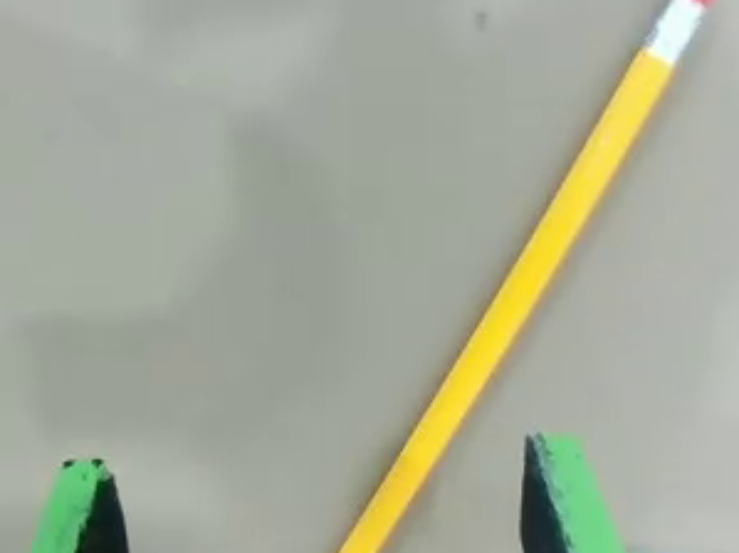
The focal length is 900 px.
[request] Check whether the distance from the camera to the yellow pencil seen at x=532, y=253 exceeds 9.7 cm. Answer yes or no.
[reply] yes
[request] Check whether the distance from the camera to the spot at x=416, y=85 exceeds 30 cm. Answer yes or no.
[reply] no
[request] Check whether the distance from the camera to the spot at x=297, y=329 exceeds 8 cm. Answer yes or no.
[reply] yes
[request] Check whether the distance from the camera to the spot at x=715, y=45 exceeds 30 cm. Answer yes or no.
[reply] no
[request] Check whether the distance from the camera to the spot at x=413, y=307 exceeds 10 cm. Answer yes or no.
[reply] yes
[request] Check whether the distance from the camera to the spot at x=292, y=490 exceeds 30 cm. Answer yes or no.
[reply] no
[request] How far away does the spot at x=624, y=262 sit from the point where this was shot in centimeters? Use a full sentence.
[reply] Seen from the camera, the spot at x=624, y=262 lies at a depth of 17.6 cm.
